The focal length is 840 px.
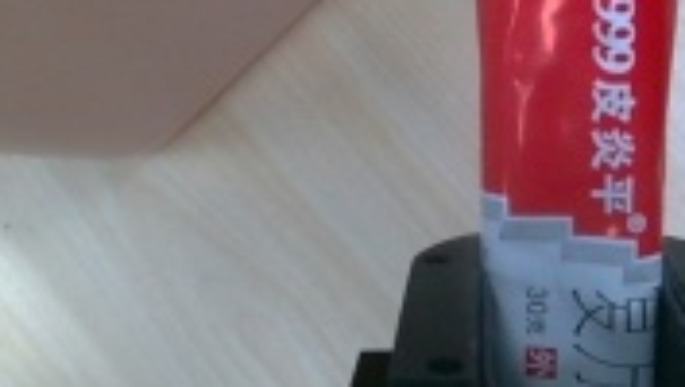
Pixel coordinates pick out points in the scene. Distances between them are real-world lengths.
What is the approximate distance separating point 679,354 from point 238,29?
153 mm

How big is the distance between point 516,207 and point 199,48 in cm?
13.2

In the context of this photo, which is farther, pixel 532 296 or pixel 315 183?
pixel 315 183

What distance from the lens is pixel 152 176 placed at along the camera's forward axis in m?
0.25

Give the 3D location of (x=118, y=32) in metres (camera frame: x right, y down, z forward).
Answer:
(-0.042, -0.030, 0.174)

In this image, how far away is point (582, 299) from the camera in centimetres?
8.6

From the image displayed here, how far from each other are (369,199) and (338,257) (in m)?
0.02

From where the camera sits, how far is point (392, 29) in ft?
0.74

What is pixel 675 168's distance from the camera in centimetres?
20.5

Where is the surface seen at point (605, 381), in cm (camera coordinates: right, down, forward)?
(2.8, 2.0, 8.7)

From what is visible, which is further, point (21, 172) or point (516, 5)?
point (21, 172)

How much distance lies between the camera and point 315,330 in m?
0.23

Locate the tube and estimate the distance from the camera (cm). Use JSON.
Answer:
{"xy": [582, 160], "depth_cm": 8.4}

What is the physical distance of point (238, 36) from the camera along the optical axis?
0.700 ft

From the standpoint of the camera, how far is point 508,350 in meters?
0.09

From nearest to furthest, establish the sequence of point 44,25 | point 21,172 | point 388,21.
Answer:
point 44,25 → point 388,21 → point 21,172

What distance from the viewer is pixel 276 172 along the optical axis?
236 mm

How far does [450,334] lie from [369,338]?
0.15 metres
